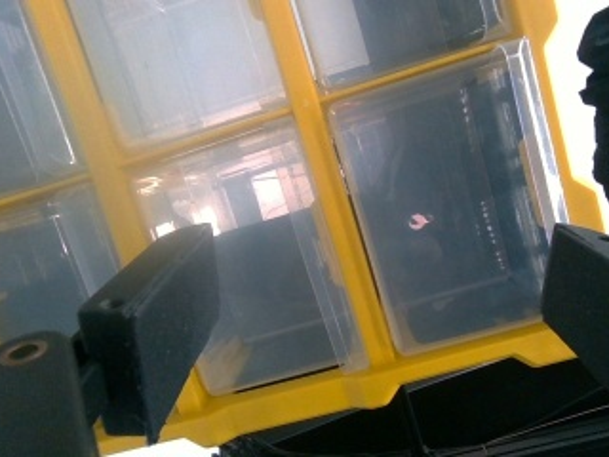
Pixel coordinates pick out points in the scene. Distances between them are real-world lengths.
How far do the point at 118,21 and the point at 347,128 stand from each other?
0.11 m

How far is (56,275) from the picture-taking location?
0.680 ft

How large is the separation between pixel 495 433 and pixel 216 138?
4.438 ft

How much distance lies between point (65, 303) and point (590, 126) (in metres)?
1.70

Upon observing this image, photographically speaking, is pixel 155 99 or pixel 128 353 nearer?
pixel 128 353

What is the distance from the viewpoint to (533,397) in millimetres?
1219

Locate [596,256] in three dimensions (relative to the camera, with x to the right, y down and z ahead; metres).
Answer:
(0.057, 0.005, 0.076)

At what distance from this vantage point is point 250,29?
6.95 inches

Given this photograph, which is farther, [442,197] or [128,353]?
[442,197]

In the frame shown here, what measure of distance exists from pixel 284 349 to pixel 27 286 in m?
0.13

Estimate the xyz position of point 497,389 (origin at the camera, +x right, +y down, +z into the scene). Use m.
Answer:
(0.619, 0.516, 1.269)

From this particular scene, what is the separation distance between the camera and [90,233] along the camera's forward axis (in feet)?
0.66

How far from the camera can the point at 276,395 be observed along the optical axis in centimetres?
19.3

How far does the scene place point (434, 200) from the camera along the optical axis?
0.17 metres

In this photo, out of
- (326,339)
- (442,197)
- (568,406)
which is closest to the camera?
(442,197)

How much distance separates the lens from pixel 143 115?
7.51 inches

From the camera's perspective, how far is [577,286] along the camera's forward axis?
0.265 ft

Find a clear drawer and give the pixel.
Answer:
[444,208]
